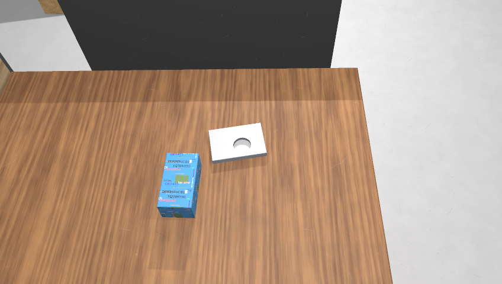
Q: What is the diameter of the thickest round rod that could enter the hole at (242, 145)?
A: about 3.3 centimetres
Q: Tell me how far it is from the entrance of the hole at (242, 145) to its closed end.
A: about 0.6 centimetres
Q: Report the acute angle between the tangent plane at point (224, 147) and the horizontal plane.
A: about 0 deg
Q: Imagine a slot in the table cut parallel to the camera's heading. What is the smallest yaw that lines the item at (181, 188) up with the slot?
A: about 6 deg
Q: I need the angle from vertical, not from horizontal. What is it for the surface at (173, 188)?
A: about 90 deg
